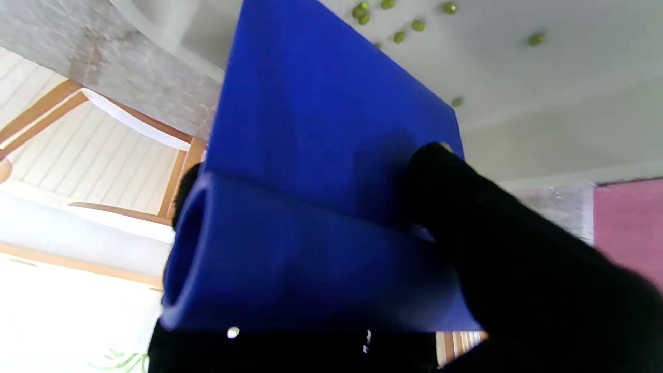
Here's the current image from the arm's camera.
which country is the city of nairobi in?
kenya

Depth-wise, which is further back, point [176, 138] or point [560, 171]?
Point [176, 138]

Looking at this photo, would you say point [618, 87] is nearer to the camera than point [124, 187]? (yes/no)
Yes

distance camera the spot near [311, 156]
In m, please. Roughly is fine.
About 0.09m

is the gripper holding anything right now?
yes, it's gripping a flat blue thing with a thick rounded edge.

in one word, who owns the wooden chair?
unknown

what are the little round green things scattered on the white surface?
they look like peas or small green beans

